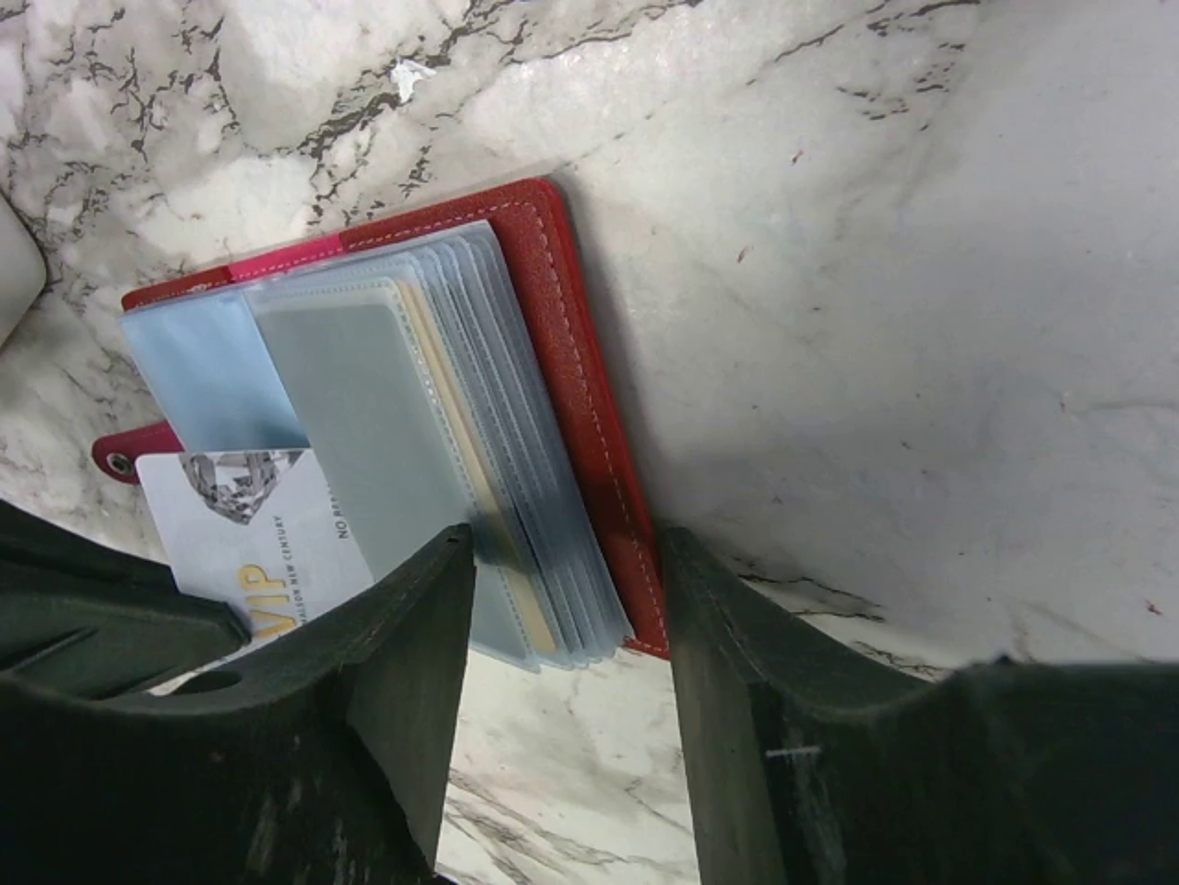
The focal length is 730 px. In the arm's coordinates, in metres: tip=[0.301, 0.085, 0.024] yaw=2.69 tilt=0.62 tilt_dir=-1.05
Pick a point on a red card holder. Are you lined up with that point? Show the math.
Red card holder: at (525, 211)
Spot straight below the gripper: (567, 542)
Error right in the image ≈ -0.007 m
Error up in the image ≈ 0.064 m
Image right, in the arm's axes = (cos(yaw), sin(yaw)) = (cos(2.69), sin(2.69)) = (-0.900, 0.436)
Image up, in the arm's axes = (-sin(yaw), cos(yaw)) = (-0.436, -0.900)
Move = error right * image right + error up * image up = -0.007 * (-0.900, 0.436) + 0.064 * (-0.436, -0.900) = (-0.022, -0.061) m
Goal = tip + move = (0.301, 0.085) + (-0.022, -0.061) = (0.279, 0.024) m
Distance to move = sqrt((-0.022)^2 + (-0.061)^2) = 0.065 m
Lined up (within 0.02 m)? 0.065 >= 0.02, so no
